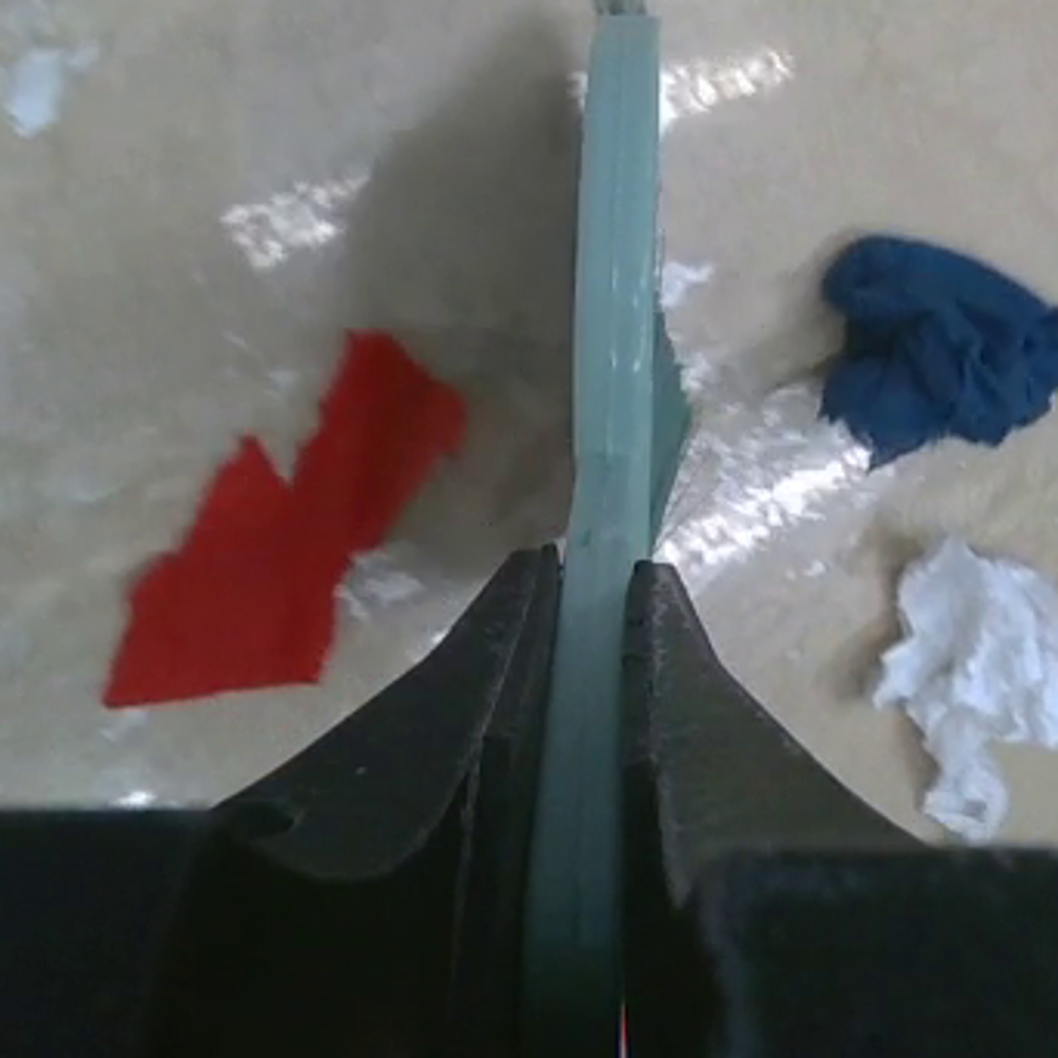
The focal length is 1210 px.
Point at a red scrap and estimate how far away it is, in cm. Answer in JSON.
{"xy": [239, 607], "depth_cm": 24.2}
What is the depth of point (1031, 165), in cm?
31.4
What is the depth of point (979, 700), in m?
0.317
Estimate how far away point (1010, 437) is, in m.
0.314
